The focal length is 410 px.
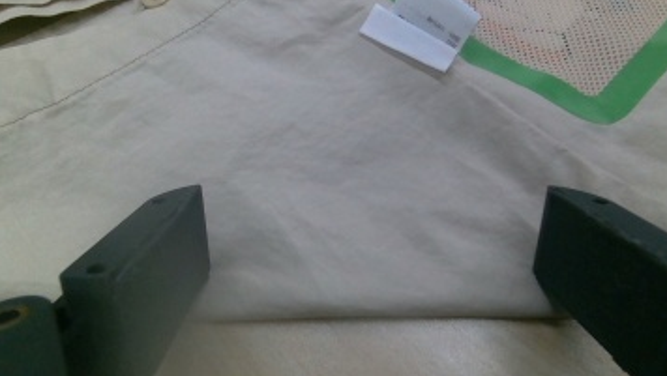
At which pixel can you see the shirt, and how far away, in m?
[332,146], 0.114 m

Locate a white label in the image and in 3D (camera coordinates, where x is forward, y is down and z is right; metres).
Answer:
[420, 15], at (0.122, -0.052, 0.026)

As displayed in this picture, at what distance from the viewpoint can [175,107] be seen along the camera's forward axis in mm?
120

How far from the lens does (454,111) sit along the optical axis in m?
0.120

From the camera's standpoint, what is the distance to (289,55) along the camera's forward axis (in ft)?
0.426

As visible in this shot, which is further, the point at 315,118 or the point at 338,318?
the point at 315,118

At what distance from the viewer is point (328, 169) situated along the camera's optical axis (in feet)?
0.364

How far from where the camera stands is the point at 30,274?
8.7cm

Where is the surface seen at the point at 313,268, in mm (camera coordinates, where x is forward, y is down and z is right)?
(98, 19, -5)

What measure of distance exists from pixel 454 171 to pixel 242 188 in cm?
5.7

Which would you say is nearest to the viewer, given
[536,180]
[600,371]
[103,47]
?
[600,371]

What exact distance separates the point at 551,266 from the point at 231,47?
0.111 metres

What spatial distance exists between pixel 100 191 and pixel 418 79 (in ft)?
0.316

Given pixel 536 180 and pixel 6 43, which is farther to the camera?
pixel 6 43

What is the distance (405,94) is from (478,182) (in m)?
0.035

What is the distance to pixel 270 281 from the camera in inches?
3.81

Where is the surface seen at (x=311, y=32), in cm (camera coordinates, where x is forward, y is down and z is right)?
(13.4, -5.2, -0.7)

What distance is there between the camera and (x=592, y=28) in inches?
5.22

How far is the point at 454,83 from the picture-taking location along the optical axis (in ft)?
0.409
